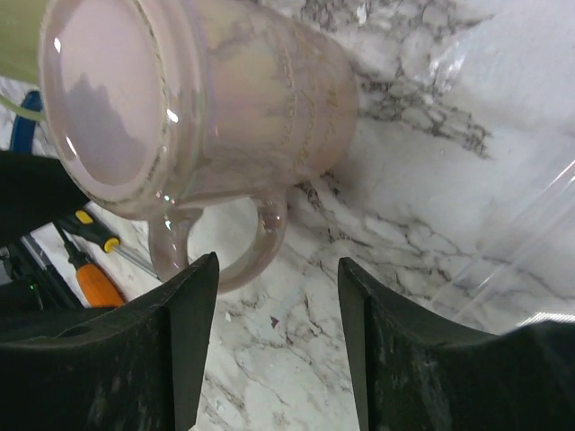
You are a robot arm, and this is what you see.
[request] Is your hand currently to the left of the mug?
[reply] no
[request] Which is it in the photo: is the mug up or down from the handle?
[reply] up
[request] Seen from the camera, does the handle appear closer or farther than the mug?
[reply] farther
